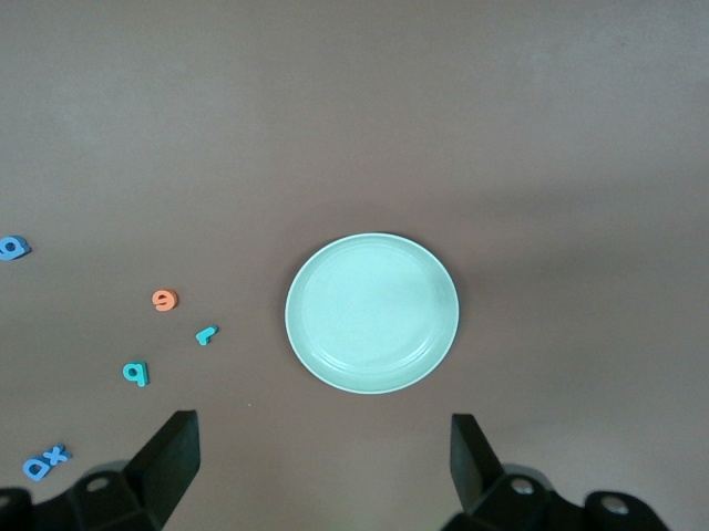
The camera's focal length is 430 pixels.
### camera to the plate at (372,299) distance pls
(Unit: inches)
19.9

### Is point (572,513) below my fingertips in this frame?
yes

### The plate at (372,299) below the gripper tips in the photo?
no

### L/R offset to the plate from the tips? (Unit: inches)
right: 1.3

